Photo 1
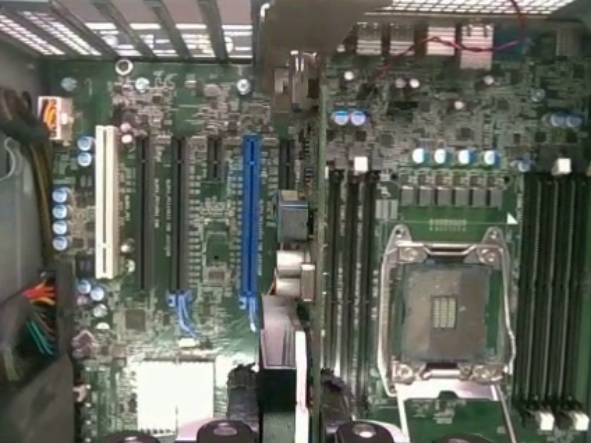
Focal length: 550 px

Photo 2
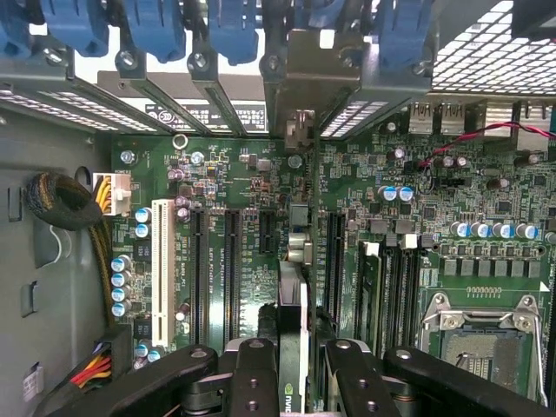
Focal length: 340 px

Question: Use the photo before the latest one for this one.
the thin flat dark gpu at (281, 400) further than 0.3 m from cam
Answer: no

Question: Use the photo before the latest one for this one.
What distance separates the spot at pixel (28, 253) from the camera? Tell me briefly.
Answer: About 0.295 m.

